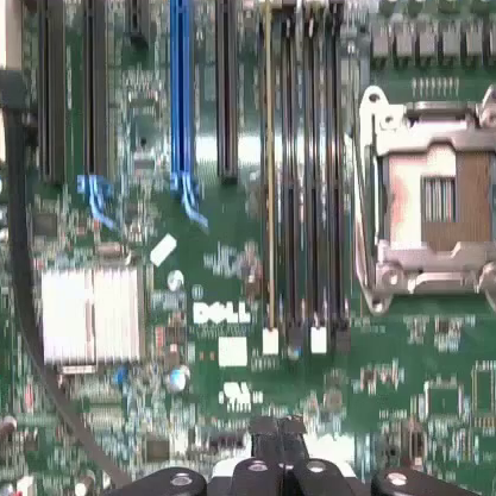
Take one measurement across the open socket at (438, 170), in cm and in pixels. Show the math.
True size: about 8.6 cm
Opposite edges: (437, 102), (441, 293)
Size in pixels = sqrt((441 - 437)^2 + (293 - 102)^2) = 191 px
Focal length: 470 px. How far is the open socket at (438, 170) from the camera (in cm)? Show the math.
Depth = focal length * true size / size in pixels = 470 * 8.6 / 191 = 21.2 cm
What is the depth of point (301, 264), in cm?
21.5
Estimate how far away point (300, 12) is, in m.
0.215
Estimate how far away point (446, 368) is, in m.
0.215
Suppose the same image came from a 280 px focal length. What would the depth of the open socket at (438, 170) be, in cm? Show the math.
Depth = focal length * true size / size in pixels = 280 * 8.6 / 191 = 12.6 cm
